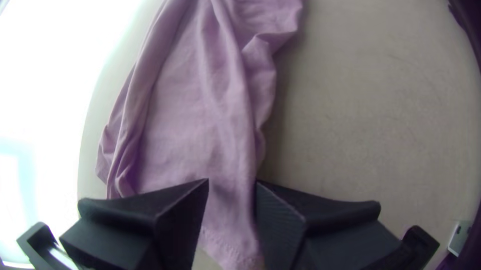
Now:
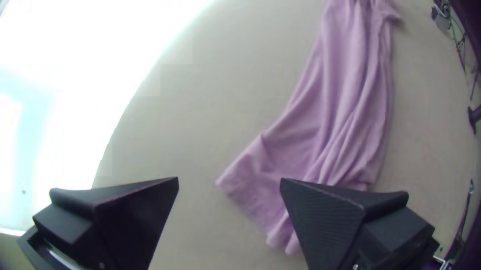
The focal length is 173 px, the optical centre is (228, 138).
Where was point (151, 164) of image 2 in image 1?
[93, 181]
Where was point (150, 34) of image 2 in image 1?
[92, 68]
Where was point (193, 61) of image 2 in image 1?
[108, 81]
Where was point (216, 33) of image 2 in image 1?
[123, 48]
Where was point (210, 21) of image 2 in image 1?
[122, 39]
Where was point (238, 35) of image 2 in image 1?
[134, 42]
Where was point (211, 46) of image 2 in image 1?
[118, 62]
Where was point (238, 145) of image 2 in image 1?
hidden
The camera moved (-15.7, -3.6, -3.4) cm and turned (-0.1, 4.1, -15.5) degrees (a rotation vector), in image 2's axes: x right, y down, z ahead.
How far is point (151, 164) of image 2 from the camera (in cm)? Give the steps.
Same point in image 1: (93, 181)
Lens distortion: too large to triangulate
Depth: about 26.0 cm
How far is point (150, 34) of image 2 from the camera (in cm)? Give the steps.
Same point in image 1: (92, 68)
Lens distortion: too large to triangulate
Depth: about 38.7 cm
